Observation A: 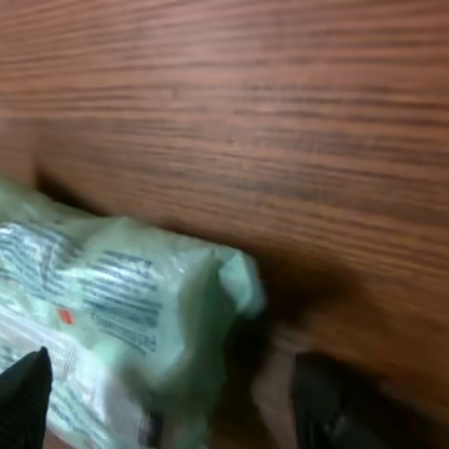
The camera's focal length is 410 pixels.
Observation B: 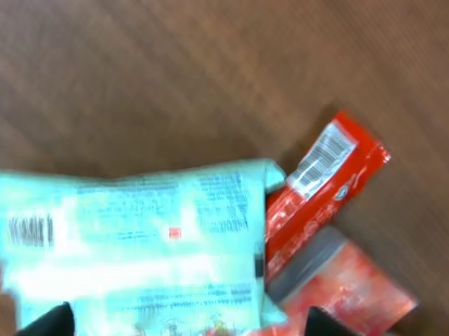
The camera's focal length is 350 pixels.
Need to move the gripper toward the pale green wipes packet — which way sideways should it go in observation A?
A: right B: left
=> B: left
